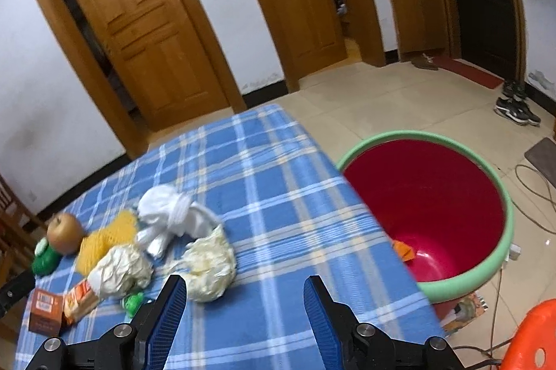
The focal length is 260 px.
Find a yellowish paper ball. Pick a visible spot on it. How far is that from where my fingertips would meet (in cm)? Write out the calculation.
Where the fingertips would meet: at (249, 285), depth ≈ 12.9 cm
Yellowish paper ball: at (210, 262), depth ≈ 20.7 cm
Ahead = object depth - fingertip depth = 20.7 - 12.9 = 7.8 cm
Right of the fingertips ≈ -3.2 cm
Down from the fingertips ≈ 0.3 cm
Distance = √(ahead² + right² + down²) = √(7.8² + (-3.2)² + 0.3²) = 8.4 cm
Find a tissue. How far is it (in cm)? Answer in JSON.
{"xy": [174, 217], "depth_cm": 24.0}
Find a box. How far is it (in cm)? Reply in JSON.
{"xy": [44, 312], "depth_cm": 21.9}
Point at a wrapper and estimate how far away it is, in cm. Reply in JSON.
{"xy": [81, 302], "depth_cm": 24.8}
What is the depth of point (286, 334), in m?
0.177
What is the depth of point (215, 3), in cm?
122.6
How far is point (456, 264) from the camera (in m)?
0.330
